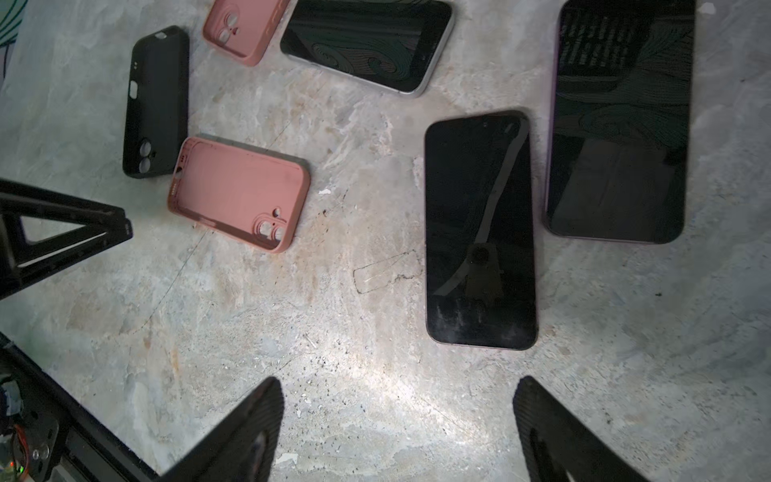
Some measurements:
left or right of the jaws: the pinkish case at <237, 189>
left
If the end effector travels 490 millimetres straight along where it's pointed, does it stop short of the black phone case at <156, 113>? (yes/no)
no
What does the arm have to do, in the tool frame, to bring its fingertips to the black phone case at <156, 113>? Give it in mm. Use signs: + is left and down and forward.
(+256, -68, +259)
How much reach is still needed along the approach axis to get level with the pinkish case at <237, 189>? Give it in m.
0.187
